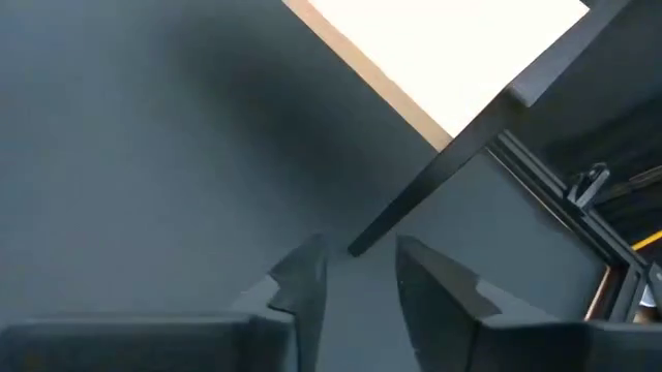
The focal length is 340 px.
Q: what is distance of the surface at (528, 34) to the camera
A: Maybe 19.0 cm.
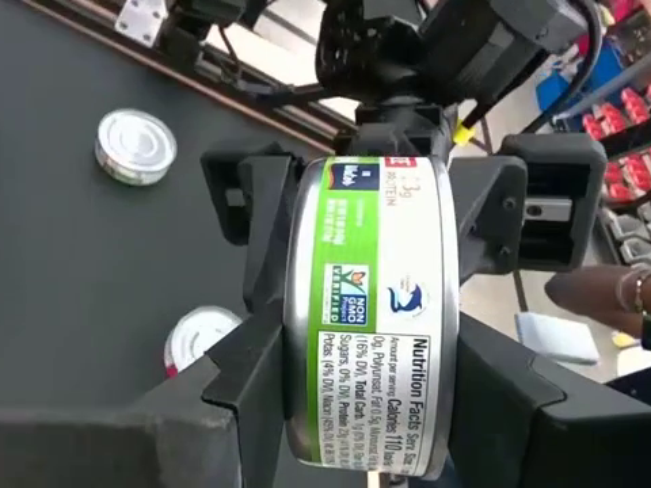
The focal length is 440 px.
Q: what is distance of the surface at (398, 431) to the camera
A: Maybe 8.8 cm.
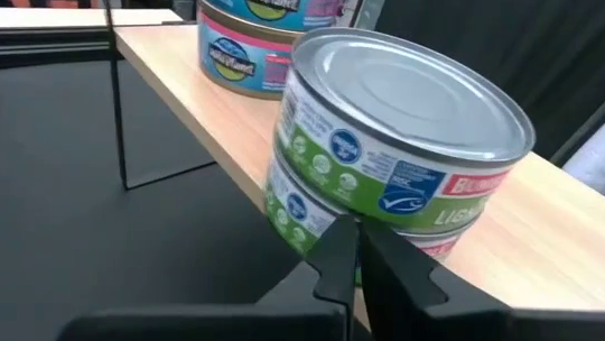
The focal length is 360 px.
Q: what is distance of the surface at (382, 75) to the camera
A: Maybe 13.2 cm.
